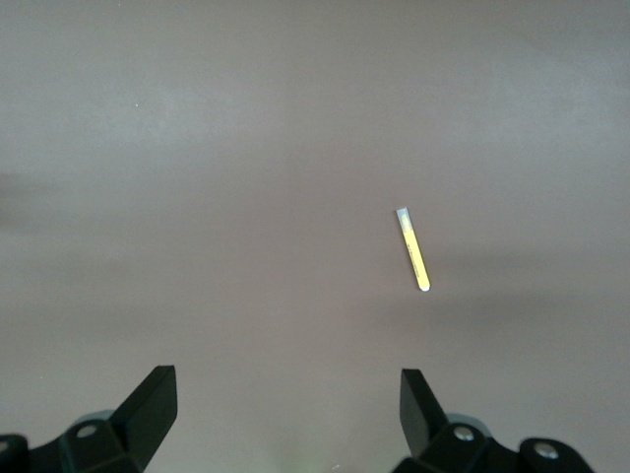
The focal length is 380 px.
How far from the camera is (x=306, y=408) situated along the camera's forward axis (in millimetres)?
628

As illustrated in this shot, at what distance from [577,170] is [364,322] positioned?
1.277 feet

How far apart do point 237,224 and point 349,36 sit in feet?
1.020

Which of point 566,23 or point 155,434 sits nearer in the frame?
point 155,434

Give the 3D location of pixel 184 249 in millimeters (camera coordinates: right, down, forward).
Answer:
(-203, 18, 582)

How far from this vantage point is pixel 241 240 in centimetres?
57.9

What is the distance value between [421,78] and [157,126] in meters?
0.386

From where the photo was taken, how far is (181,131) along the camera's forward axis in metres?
0.551

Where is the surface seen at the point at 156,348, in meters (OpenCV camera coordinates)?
(-0.260, 0.178, 0.611)

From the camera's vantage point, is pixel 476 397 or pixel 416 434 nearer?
pixel 416 434

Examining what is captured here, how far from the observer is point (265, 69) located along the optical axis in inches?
21.09

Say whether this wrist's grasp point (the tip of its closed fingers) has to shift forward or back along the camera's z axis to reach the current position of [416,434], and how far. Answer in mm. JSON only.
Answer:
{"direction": "back", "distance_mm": 40}

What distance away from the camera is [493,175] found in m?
0.559

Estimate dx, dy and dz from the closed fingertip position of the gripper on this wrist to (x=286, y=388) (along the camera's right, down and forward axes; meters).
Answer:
(-0.039, 0.187, 0.458)

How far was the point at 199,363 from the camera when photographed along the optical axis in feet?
2.017

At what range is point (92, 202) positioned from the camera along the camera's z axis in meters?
0.570

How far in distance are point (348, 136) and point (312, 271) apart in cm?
20.8

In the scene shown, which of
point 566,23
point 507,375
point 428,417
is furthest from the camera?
point 507,375

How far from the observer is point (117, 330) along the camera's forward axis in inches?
23.86

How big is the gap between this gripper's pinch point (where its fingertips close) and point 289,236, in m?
0.419

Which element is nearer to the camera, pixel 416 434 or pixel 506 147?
pixel 416 434

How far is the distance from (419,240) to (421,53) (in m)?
0.267

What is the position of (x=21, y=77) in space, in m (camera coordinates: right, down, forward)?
(-0.423, -0.229, 0.539)

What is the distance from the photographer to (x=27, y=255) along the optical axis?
585 mm

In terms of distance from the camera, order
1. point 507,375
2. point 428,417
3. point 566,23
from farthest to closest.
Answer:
point 507,375 → point 566,23 → point 428,417

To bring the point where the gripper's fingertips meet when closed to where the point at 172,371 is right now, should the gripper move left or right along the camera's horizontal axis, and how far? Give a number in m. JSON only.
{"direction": "left", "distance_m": 0.047}

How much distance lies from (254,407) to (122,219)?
0.367 meters
